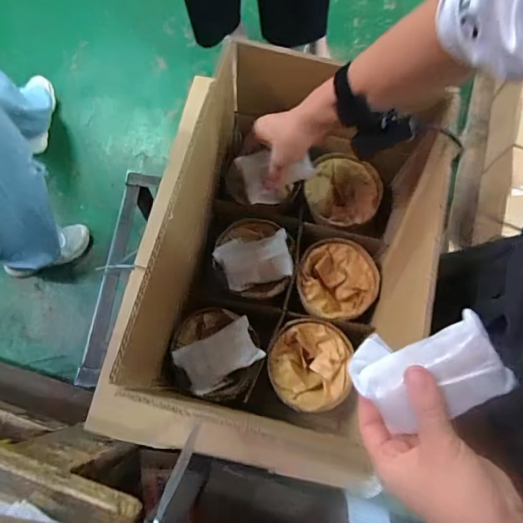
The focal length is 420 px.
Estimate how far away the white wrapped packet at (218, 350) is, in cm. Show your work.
Edges: (173, 364), (249, 325)
Actual span ~ 11.0 cm
Span in pixels = sqrt((249 - 173)**2 + (364 - 325)**2) = 85 px
Depth = focal length * actual span / span in pixels = 420 * 11.0 / 85 = 54.4 cm
